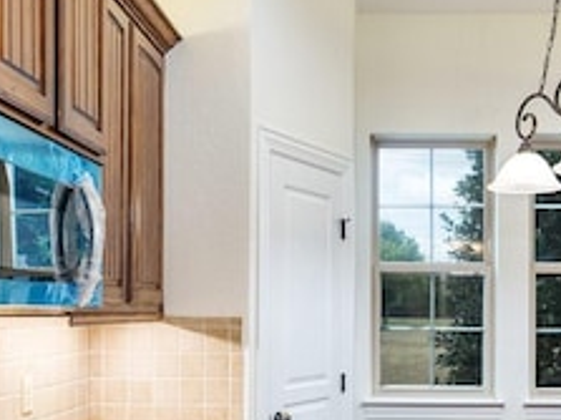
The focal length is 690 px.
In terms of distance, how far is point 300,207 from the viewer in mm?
3165

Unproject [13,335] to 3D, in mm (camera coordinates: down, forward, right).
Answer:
(426, 2415, -853)

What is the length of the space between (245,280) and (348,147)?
98 cm

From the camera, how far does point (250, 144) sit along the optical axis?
2.94 meters

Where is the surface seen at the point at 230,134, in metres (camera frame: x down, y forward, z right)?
(-0.29, 2.96, -0.18)

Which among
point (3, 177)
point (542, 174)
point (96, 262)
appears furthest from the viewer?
point (542, 174)

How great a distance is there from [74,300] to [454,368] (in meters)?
2.63

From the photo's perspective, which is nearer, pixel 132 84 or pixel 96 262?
pixel 96 262

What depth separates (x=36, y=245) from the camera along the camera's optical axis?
1.64m

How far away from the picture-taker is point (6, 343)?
237cm

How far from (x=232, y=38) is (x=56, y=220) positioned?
59.5 inches

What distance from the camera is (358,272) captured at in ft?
12.5

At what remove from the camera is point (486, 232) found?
3.89 meters

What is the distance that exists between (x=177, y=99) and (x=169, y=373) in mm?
1121

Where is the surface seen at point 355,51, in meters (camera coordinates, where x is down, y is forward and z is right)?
(-0.88, 4.04, 0.45)

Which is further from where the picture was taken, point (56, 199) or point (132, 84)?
point (132, 84)

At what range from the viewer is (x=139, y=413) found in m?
2.84

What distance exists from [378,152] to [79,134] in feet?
7.83

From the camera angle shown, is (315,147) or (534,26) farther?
(534,26)

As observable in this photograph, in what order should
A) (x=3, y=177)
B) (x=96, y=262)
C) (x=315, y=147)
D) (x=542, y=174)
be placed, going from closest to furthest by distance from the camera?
(x=3, y=177) → (x=96, y=262) → (x=542, y=174) → (x=315, y=147)

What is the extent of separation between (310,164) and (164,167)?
2.14 feet

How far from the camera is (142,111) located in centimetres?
275

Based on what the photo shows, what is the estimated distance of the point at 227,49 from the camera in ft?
9.90
